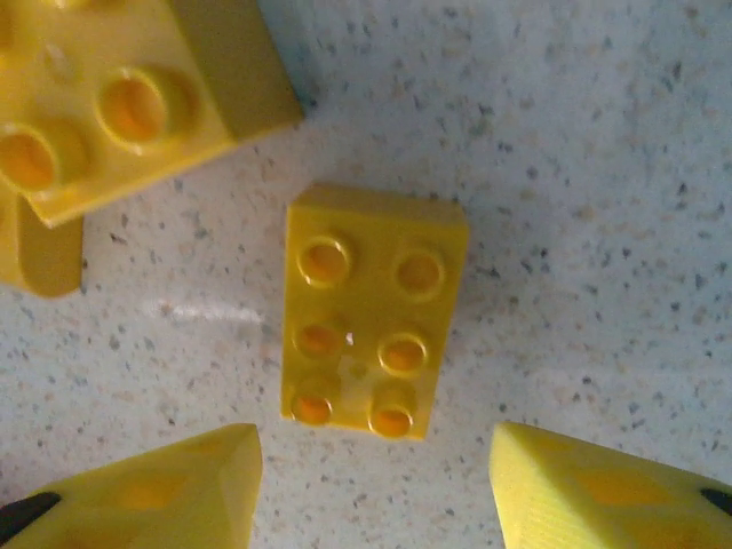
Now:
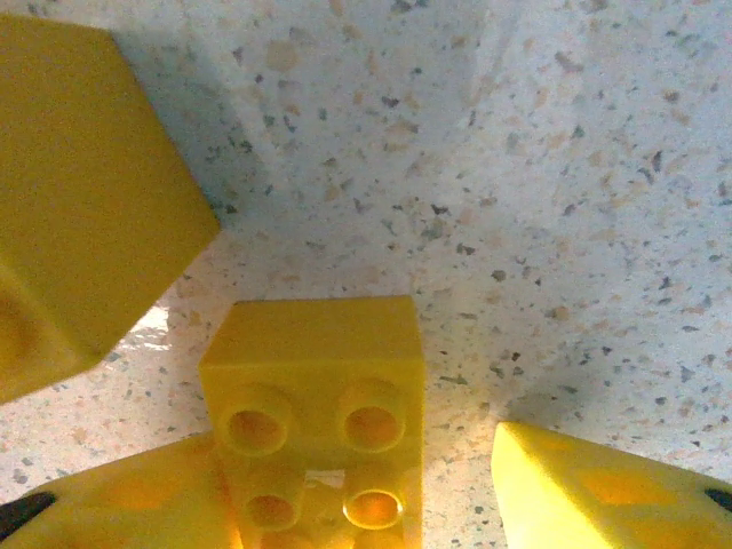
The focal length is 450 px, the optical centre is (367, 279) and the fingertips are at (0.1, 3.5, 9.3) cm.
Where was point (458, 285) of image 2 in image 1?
[496, 181]
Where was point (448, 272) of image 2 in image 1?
[489, 168]
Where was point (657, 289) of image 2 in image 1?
[674, 195]
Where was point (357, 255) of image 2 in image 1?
[413, 148]
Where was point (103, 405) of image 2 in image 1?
[189, 278]
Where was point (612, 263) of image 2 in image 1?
[634, 166]
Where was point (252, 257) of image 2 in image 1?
[326, 148]
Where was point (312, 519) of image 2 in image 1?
[346, 370]
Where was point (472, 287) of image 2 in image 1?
[509, 183]
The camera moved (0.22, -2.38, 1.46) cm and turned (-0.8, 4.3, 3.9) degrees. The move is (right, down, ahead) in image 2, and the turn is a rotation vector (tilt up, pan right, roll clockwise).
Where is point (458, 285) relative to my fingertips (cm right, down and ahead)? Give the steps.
Same point in image 1: (496, 181)
Lens distortion: small
With the camera's turn undone = (496, 181) rotated by (0.8, -4.3, -3.9) degrees = (454, 169)
Disparity in y = 169 - 285 = -116 px
Pixels from centre = 169 - 279 = -110 px
Depth = (focal length · move down - pixels from centre · move ahead) / disparity = (450 · (-2.38) - (-110) · 1.46) / (-116) = (-1071 - (-160.6)) / (-116) = -910.4 / (-116) = 7.8 cm
Right of the camera = (x - centre x) · depth / focal length = (458 - 367) · 7.8 / 450 = 1.6 cm
Down from the camera = (y - centre y) · depth / focal length = (285 - 279) · 7.8 / 450 = 0.1 cm
Offset = (right, down, depth) - fingertips = (1.6, 0.1, 7.8) - (0.1, 3.5, 9.3) = (1.5, -3.4, -1.5) cm
If I closed now, would that point be between the fingertips? no
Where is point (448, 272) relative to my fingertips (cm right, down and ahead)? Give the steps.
Same point in image 1: (489, 168)
Lens distortion: small
With the camera's turn undone = (489, 168) rotated by (0.8, -4.3, -3.9) degrees = (446, 156)
Disparity in y = 156 - 272 = -116 px
Pixels from centre = 156 - 279 = -123 px
Depth = (focal length · move down - pixels from centre · move ahead) / disparity = (450 · (-2.38) - (-123) · 1.46) / (-116) = (-1071 - (-179.58)) / (-116) = -891.42 / (-116) = 7.7 cm
Right of the camera = (x - centre x) · depth / focal length = (448 - 367) · 7.7 / 450 = 1.4 cm
Down from the camera = (y - centre y) · depth / focal length = (272 - 279) · 7.7 / 450 = -0.1 cm
Offset = (right, down, depth) - fingertips = (1.4, -0.1, 7.7) - (0.1, 3.5, 9.3) = (1.3, -3.6, -1.6) cm
If I closed now, would that point be between the fingertips? no
